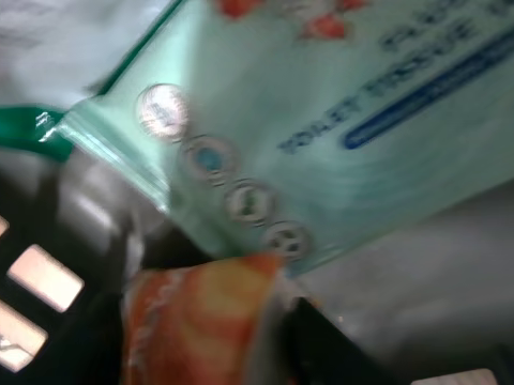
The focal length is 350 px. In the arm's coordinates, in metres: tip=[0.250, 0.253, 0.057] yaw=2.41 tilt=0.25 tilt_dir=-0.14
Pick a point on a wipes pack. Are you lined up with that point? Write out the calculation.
Wipes pack: pixel (305, 119)
Where the gripper would land: (205, 315)
Offset right in the picture ≈ 0.018 m
Offset up in the picture ≈ 0.051 m
Picture right, in the arm's axes = (cos(yaw), sin(yaw)) = (cos(2.41), sin(2.41)) = (-0.744, 0.668)
Picture up, in the arm's axes = (-sin(yaw), cos(yaw)) = (-0.668, -0.744)
Move = offset right × picture right + offset up × picture up = 0.018 × (-0.744, 0.668) + 0.051 × (-0.668, -0.744) = (-0.047, -0.026) m
New position = tip + move = (0.250, 0.253) + (-0.047, -0.026) = (0.203, 0.227) m
Length of the move = √((-0.047)² + (-0.026)²) = 0.054 m
Lined up (within 0.02 m)? 0.054 ≥ 0.02, so no
